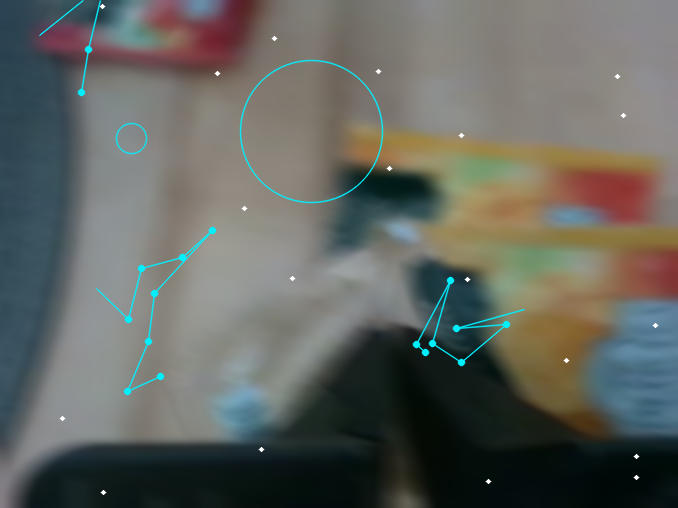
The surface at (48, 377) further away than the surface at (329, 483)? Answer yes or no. yes
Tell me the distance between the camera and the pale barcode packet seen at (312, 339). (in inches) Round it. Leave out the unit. 4
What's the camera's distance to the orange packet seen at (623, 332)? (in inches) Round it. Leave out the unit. 4
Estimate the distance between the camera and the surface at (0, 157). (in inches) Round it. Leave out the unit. 6
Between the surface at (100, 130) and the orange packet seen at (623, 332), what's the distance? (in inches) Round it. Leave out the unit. 6
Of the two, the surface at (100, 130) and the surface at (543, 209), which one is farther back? surface at (100, 130)
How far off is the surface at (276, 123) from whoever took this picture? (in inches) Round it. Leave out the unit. 5
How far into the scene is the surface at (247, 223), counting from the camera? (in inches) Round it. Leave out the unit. 5
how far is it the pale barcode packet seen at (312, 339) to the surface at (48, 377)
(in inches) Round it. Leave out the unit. 3
